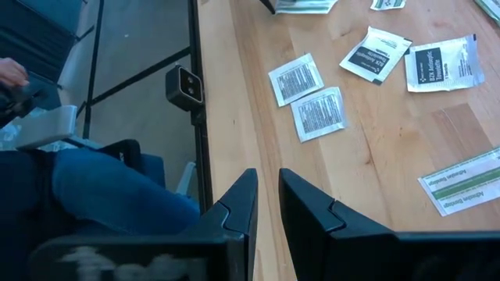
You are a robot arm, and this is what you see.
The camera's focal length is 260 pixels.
Determine the 3D coordinates of the green strip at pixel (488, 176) in the camera frame, defined as x right, y down, z forward, and express them in mm.
Answer: (191, 30, 201)
What is the 3D position of the square packet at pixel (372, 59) relative to the camera, given as x, y, z in mm with axes x right, y down, z forward?
Answer: (132, -84, 270)
